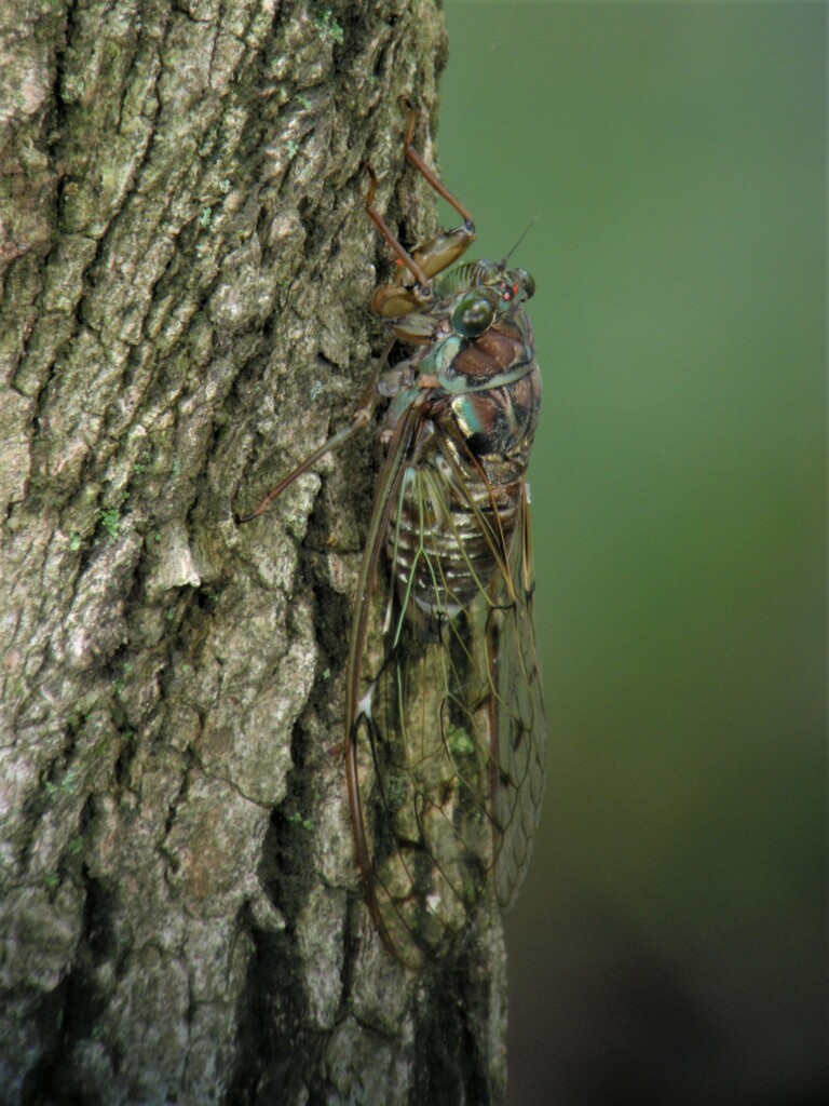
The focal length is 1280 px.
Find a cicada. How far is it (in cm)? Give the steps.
Position in the image: (446, 597)
Endpoints: (406, 99), (439, 956)
Span in pixels = √((439 − 406)² + (956 − 99)²) = 858 px
Actual span ≈ 7.4 cm
Depth = focal length × actual span / span in pixels = 1280 × 7.4 / 858 = 11.0 cm
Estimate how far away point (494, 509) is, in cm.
11.5
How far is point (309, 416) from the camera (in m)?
0.100
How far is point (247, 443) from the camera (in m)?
0.097
